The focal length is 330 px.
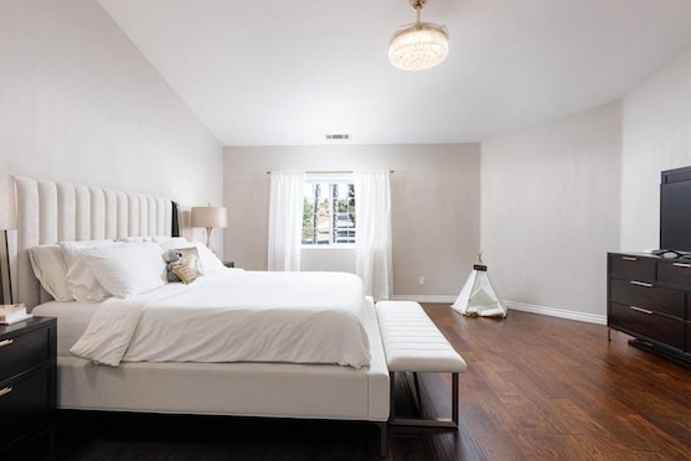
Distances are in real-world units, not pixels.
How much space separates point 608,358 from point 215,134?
5136mm

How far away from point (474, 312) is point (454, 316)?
0.27 metres

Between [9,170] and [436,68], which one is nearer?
[9,170]

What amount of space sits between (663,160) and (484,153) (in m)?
2.03

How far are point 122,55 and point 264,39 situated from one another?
1.25 m

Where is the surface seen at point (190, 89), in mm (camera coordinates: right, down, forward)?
(-1751, -1581, 3671)

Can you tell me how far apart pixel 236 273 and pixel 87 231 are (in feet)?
3.84

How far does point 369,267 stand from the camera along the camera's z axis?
478 centimetres

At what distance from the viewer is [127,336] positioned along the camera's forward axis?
162 cm

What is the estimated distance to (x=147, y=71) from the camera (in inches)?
125

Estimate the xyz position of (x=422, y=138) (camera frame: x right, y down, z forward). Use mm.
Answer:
(1102, -1331, 4760)

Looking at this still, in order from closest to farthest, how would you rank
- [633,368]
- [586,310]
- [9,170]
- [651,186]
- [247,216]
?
[9,170] → [633,368] → [651,186] → [586,310] → [247,216]

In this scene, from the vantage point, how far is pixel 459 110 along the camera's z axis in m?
4.07

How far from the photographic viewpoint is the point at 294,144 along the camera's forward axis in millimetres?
4958

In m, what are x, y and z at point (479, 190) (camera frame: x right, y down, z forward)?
(1.99, -0.60, 4.91)

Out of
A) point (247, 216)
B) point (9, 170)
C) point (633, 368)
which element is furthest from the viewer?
point (247, 216)

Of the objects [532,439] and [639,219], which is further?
[639,219]

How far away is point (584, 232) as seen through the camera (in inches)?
153

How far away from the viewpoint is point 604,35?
9.25ft

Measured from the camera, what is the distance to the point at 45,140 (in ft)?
6.98

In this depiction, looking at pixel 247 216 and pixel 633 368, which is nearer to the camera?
pixel 633 368

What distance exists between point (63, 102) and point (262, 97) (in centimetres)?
192

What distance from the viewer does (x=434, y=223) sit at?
492 cm
